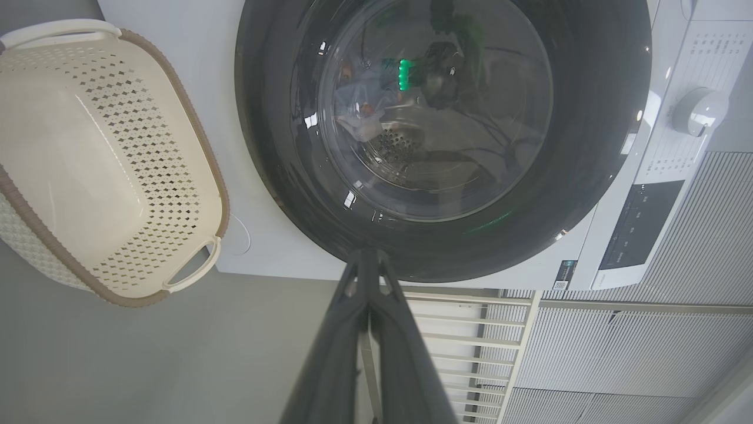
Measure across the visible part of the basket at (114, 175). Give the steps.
Real size ≈ 28.8 cm
Edges: (114, 27), (114, 302)
Size in pixels = 302 - 27 = 275 px
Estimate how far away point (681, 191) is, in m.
0.36
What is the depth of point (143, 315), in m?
0.44
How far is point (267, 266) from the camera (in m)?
0.54
